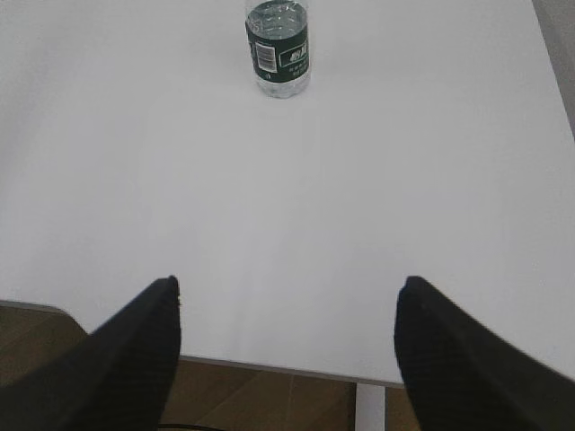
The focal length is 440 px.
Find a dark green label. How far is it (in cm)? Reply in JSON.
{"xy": [280, 58], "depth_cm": 43.2}
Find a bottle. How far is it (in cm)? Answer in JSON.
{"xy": [276, 22], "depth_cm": 40.7}
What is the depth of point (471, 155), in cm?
43.1
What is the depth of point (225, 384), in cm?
101.3
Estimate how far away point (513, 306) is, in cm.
34.7
